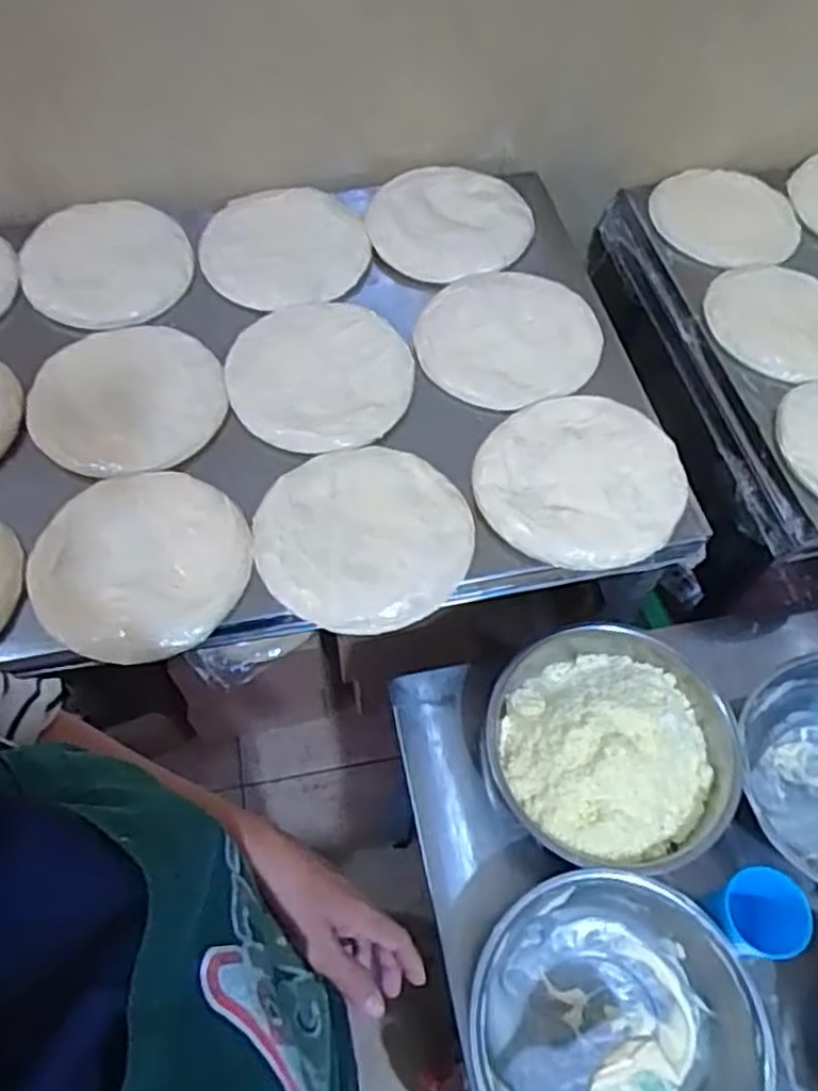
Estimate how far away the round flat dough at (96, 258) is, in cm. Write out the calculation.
Endpoints: (18, 266), (194, 266)
Physical size ≈ 22.4 cm
Apparent size = 194 - 18 = 176 px
Focal length ≈ 770 px
Distance from the camera = focal length × physical size / apparent size = 770 × 22.4 / 176 = 98.0 cm
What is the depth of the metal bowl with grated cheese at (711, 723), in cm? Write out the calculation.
Endpoints: (481, 748), (741, 748)
Physical size ≈ 29.0 cm
Apparent size = 741 - 481 = 260 px
Distance from the camera = focal length × physical size / apparent size = 770 × 29.0 / 260 = 85.9 cm
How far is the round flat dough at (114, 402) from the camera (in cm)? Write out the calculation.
Endpoints: (26, 402), (228, 402)
Physical size ≈ 22.5 cm
Apparent size = 228 - 26 = 202 px
Distance from the camera = focal length × physical size / apparent size = 770 × 22.5 / 202 = 85.8 cm
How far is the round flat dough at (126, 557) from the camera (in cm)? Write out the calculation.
Endpoints: (26, 569), (252, 569)
Physical size ≈ 21.8 cm
Apparent size = 252 - 26 = 226 px
Distance from the camera = focal length × physical size / apparent size = 770 × 21.8 / 226 = 74.3 cm
